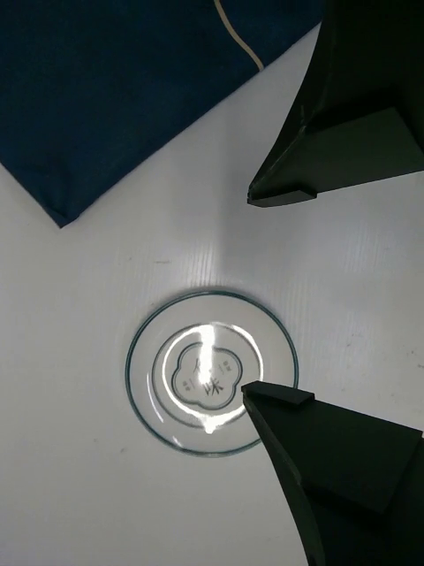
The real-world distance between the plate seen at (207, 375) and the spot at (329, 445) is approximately 28.1 cm.
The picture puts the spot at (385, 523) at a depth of 7.0 cm.
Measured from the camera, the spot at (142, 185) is 34.9 cm away.
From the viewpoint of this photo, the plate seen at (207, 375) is 37.5 cm away.
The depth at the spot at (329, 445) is 10.1 cm.
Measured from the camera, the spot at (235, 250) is 36.0 cm away.
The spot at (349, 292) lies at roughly 36.9 cm from the camera.
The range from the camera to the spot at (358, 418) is 12.1 cm.
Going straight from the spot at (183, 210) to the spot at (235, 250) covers 6.7 cm.
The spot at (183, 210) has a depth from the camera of 35.3 cm.
